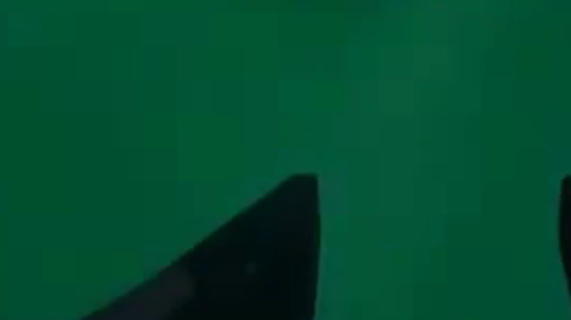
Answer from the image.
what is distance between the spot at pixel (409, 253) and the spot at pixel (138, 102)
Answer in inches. 5.3 in.
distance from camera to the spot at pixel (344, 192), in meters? 0.300 m.
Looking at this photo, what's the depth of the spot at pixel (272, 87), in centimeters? 31.7 cm.
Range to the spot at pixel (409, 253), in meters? 0.292 m.
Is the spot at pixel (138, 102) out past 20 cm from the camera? Yes.
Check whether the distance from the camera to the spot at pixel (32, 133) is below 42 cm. Yes.
